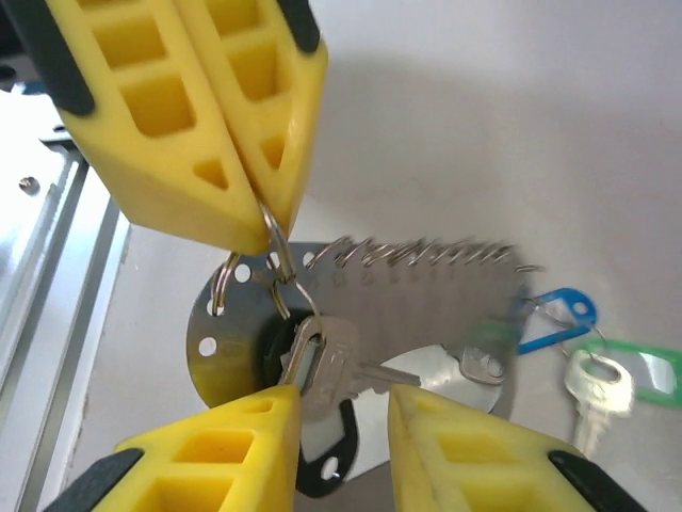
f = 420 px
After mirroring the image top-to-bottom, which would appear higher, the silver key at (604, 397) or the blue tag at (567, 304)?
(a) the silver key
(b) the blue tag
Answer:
a
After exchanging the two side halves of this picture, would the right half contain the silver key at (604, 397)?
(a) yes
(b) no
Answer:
b
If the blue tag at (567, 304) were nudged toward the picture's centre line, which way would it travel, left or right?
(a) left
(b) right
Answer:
a
